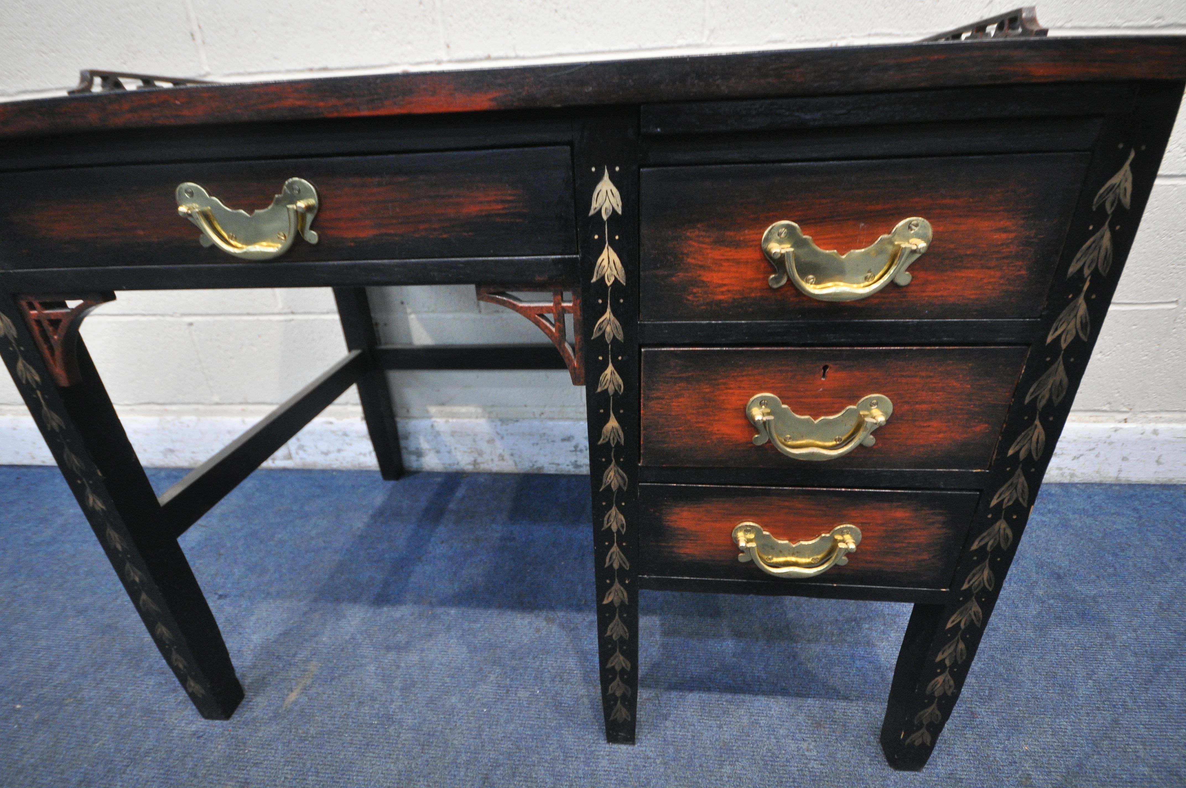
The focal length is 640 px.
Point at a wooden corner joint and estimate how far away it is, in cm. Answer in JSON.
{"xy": [548, 322], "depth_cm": 68.4}
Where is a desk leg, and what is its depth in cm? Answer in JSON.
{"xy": [612, 399], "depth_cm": 66.7}
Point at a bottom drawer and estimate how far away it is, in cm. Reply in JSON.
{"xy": [804, 515], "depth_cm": 71.5}
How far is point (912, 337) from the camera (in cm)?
60.9
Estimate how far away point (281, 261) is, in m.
0.664
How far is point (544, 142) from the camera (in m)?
0.583
